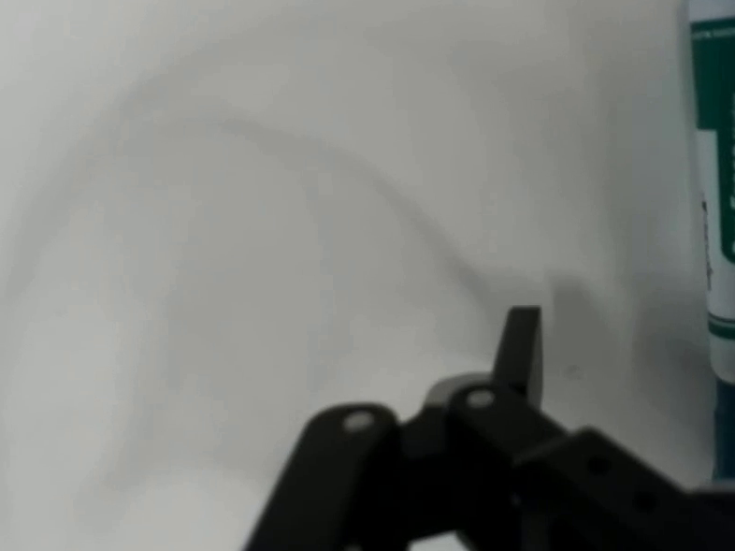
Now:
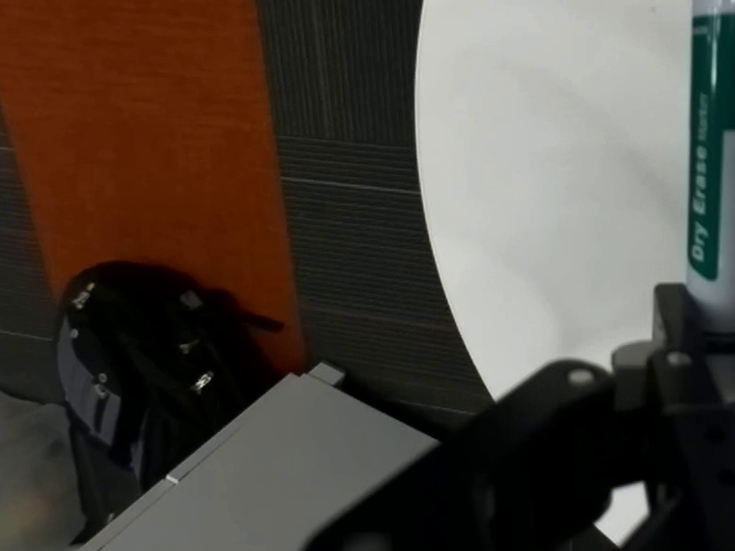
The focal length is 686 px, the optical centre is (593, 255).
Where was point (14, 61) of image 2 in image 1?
out of view
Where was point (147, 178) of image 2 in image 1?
out of view
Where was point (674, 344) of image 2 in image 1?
on the gripper
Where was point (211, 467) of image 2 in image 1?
out of view
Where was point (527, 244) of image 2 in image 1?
out of view
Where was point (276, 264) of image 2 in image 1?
out of view
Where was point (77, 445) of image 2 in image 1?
out of view
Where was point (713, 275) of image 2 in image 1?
moved
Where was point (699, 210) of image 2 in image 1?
moved
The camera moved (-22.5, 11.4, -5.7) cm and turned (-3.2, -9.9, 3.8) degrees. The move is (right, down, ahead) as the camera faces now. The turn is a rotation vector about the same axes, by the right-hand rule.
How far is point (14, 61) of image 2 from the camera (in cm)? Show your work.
In image 1: out of view, so can't triangulate
Estimated depth ≈ 131.1 cm
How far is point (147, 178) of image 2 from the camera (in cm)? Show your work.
In image 1: out of view, so can't triangulate
Estimated depth ≈ 133.8 cm
